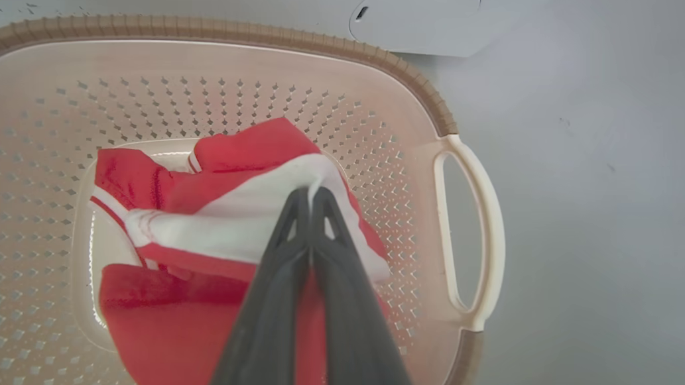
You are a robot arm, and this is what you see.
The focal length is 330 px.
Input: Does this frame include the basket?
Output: yep
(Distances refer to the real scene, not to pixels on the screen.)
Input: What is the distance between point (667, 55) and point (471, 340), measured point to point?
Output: 658 millimeters
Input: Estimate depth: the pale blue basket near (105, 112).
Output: not found
